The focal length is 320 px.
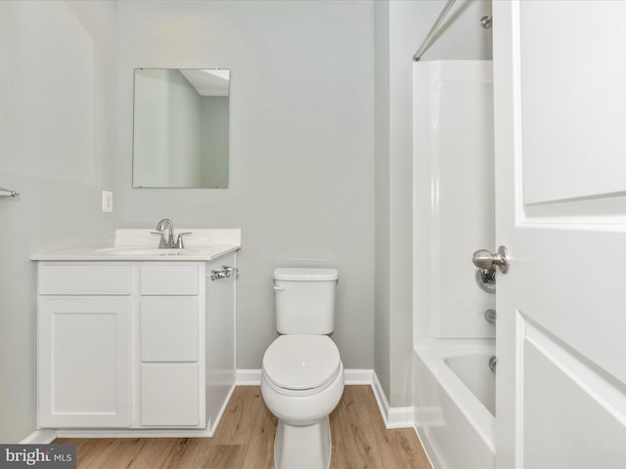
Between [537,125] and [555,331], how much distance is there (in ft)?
1.22

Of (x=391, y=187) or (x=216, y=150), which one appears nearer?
(x=391, y=187)

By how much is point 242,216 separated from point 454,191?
4.04ft

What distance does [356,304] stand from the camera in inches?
80.0

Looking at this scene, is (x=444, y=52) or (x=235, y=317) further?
(x=235, y=317)

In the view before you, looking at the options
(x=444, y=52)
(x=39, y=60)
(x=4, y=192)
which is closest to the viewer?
(x=4, y=192)

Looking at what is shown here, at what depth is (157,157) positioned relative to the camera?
2.01 meters

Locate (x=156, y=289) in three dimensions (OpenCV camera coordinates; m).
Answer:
(-0.67, 0.24, 1.38)

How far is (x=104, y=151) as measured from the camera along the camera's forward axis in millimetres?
1875

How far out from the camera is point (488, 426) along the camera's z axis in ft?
3.32

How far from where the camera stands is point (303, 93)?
202 cm

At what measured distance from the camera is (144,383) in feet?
4.53

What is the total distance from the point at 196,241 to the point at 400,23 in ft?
5.37

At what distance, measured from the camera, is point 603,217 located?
1.47 feet

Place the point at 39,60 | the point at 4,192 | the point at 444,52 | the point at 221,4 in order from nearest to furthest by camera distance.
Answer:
the point at 4,192 → the point at 39,60 → the point at 444,52 → the point at 221,4

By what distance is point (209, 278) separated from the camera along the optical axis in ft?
4.81

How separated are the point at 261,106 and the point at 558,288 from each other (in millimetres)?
1878

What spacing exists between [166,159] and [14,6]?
89 centimetres

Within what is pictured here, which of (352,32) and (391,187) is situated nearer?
(391,187)

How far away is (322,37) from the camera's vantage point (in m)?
2.02

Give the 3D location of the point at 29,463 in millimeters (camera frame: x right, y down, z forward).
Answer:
(-994, 805, 1132)

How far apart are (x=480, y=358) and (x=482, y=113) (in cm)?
122

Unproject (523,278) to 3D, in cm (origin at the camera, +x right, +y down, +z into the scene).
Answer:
(42, 9, 65)
